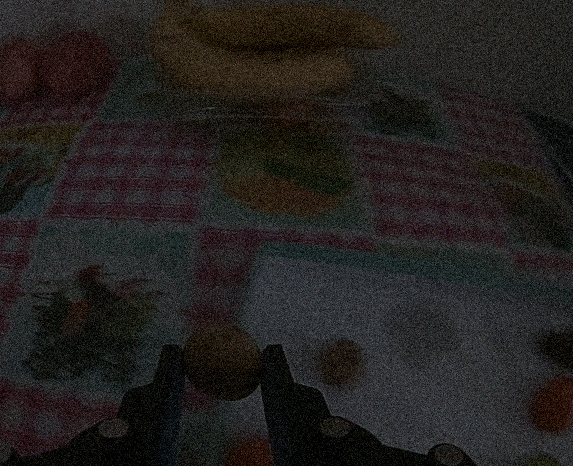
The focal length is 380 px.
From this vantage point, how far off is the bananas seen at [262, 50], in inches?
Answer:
11.8 inches
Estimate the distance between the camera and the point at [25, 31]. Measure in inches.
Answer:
13.8 inches
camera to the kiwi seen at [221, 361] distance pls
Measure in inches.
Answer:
4.2 inches
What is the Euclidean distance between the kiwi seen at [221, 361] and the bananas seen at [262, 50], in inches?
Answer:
10.8 inches
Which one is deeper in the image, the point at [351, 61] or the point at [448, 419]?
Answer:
the point at [351, 61]
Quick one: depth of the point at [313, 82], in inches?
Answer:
11.1 inches
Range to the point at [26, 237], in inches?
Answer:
9.3 inches
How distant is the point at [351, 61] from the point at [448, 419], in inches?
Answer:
11.1 inches
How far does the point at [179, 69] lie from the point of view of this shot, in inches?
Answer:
10.3 inches
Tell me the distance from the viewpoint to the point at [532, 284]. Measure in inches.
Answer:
9.1 inches
